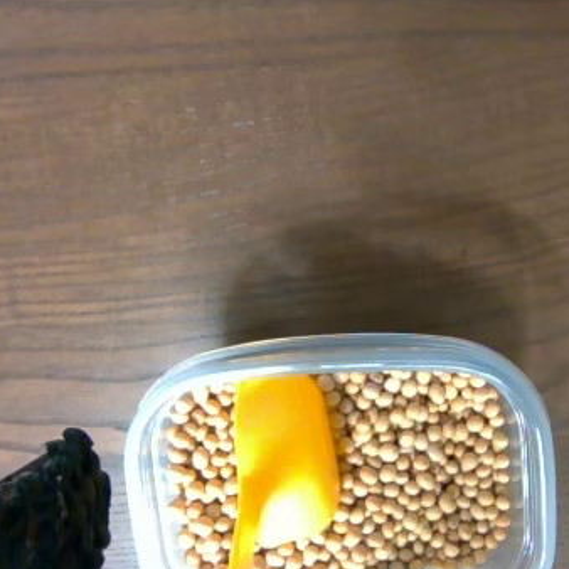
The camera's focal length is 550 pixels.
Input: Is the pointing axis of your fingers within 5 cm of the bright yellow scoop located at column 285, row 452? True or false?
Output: False
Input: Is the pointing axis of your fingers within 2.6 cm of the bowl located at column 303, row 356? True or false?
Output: False
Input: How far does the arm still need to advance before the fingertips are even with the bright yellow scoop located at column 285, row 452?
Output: About 7.8 cm along the axis.
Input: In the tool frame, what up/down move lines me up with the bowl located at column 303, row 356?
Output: Move 4.1 cm down.
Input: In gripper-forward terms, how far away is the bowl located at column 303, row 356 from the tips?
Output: Approximately 9.8 cm.
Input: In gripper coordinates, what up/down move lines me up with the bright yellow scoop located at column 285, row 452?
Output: Move the gripper 6.9 cm down.
